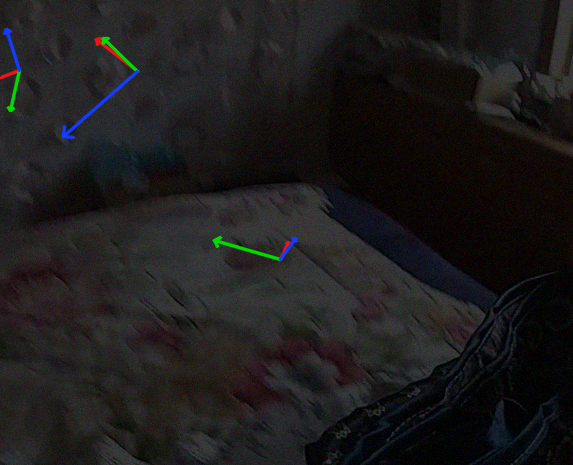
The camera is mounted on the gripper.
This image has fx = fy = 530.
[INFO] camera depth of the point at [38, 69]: 1.62m
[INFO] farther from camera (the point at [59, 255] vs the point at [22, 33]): The point at [22, 33]
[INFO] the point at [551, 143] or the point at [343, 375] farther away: The point at [551, 143]
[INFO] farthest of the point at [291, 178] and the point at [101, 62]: The point at [291, 178]
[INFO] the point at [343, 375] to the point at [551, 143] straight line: 1.11m
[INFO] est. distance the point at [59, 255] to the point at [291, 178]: 1.26m
